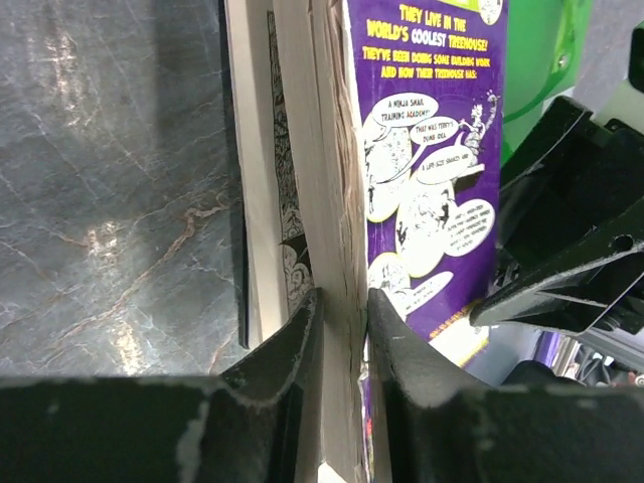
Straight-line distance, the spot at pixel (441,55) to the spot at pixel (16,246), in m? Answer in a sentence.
The real-world distance between the spot at pixel (441,55) and the spot at pixel (16,246) is approximately 0.15 metres.
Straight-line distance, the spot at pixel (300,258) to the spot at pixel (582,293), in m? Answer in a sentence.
The real-world distance between the spot at pixel (300,258) and the spot at pixel (582,293) is approximately 0.16 metres.
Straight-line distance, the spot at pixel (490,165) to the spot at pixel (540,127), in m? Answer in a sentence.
The real-world distance between the spot at pixel (490,165) and the spot at pixel (540,127) is approximately 0.07 metres.
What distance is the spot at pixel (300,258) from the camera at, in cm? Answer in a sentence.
Measured from the camera, the spot at pixel (300,258) is 17 centimetres away.
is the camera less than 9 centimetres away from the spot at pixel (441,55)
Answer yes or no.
no
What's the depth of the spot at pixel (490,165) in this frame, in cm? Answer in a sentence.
In camera coordinates, the spot at pixel (490,165) has a depth of 20 centimetres.
